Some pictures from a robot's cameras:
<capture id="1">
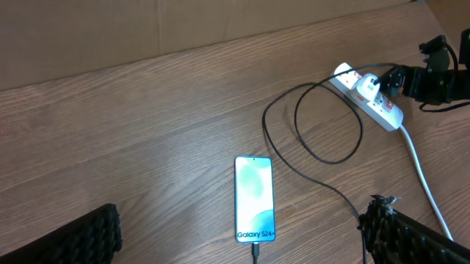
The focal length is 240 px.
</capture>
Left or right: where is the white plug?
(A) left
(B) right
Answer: B
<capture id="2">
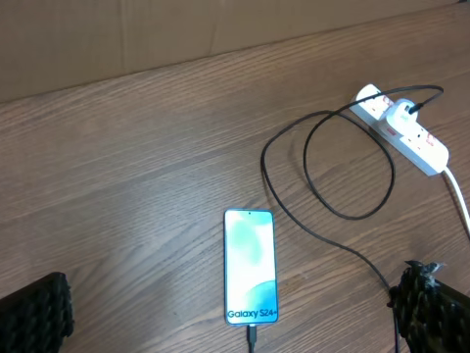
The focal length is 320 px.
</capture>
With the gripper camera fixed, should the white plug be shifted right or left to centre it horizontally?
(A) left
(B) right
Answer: A
